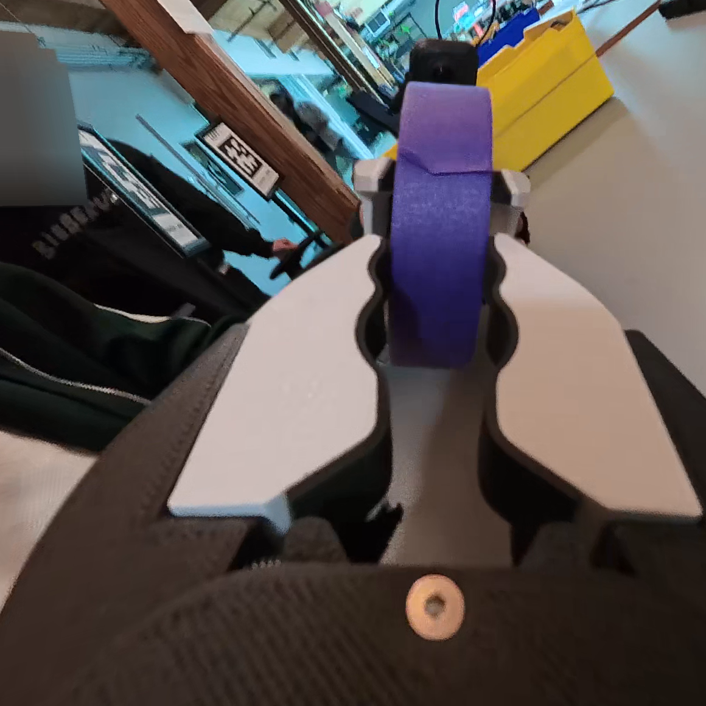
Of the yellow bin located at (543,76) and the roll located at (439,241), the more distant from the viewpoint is the yellow bin.
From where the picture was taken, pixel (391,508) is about 0.29 m away.
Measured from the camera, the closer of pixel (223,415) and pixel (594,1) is pixel (223,415).
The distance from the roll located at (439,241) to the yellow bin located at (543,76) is 0.45 m.
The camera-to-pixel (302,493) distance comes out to 0.07 m.
